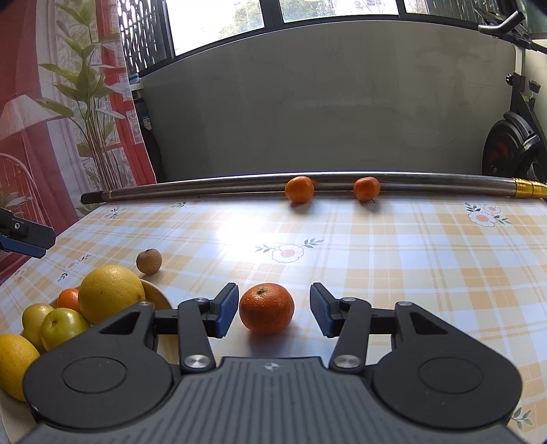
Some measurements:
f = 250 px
- the depth at the spot at (443, 410)?
- 3.3 centimetres
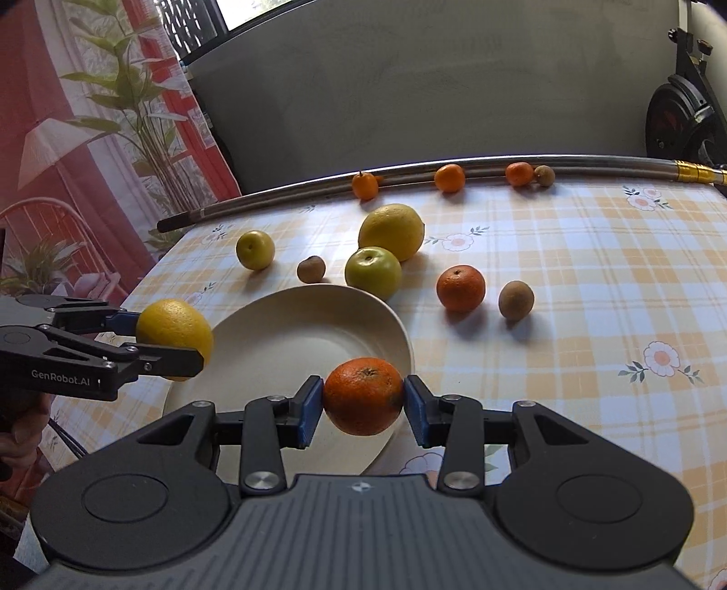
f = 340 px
- the depth at the spot at (403, 259)?
- 30.2 centimetres
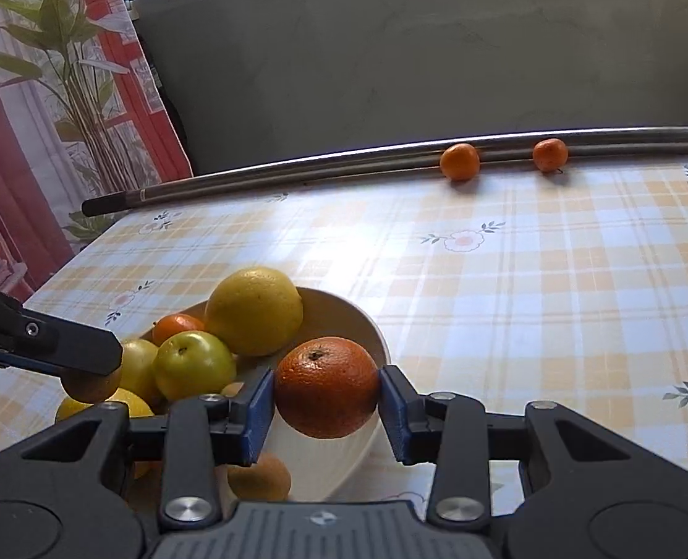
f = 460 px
- the depth at the spot at (476, 51)?
- 120.3 centimetres
